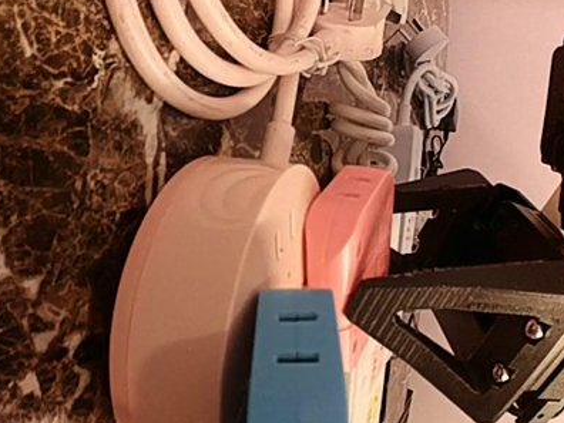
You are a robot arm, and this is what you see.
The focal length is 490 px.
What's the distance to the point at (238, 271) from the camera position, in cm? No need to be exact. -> 10 cm
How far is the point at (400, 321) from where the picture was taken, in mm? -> 151 mm
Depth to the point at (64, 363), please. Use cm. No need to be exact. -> 11 cm
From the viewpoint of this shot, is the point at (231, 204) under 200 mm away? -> yes
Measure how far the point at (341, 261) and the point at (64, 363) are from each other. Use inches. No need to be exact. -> 3 in
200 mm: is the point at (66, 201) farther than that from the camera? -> no
